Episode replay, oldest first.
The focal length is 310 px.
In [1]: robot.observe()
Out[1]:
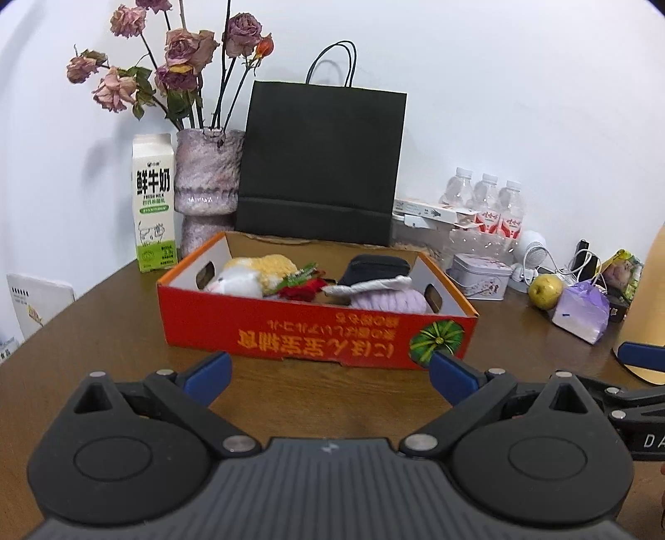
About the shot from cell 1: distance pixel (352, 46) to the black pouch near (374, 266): 45.5 cm
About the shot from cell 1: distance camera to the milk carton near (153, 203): 44.0 cm
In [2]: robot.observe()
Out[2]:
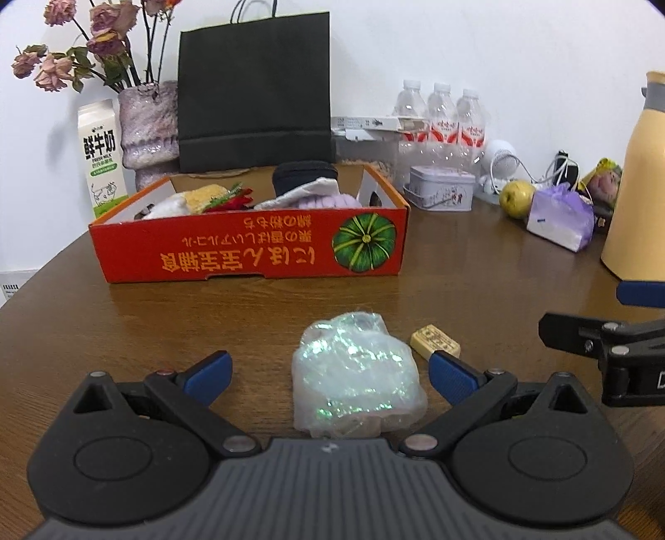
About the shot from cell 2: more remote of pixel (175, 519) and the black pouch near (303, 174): The black pouch near (303, 174)
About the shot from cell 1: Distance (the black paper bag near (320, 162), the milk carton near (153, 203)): 28.2 cm
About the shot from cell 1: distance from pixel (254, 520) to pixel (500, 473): 4.6 cm
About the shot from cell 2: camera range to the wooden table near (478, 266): 32.2 cm
